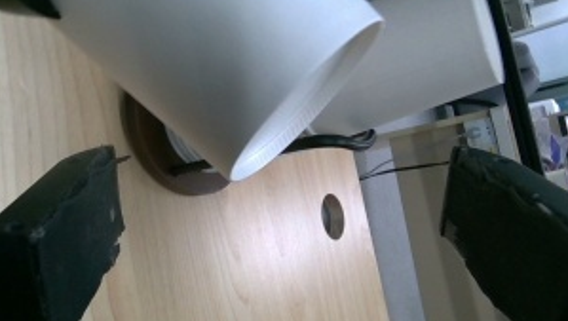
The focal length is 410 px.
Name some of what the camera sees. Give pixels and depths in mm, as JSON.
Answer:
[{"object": "white paper cup", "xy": [198, 23], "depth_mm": 81}]

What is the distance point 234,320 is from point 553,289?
26.4 centimetres

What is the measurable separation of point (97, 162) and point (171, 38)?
1.16 inches

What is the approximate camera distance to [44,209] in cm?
6.2

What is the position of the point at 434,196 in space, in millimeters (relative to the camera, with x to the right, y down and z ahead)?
(524, 126, 1511)

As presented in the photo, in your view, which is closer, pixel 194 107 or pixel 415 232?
pixel 194 107

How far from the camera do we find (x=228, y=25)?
8.0 cm

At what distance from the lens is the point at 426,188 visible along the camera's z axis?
4.992ft

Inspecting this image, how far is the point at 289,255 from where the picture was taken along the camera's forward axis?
0.377m

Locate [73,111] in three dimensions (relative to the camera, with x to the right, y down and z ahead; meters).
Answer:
(-0.121, -0.028, 0.226)

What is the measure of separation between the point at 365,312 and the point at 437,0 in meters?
0.378

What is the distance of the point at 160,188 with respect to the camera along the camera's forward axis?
268 millimetres

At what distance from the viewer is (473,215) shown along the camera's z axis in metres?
0.089

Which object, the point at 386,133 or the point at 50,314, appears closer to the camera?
the point at 50,314

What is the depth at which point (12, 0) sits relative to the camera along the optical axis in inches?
3.53

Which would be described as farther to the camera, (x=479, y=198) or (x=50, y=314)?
(x=479, y=198)

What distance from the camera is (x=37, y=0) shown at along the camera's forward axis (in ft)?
0.303

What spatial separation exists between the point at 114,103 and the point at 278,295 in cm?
20.7
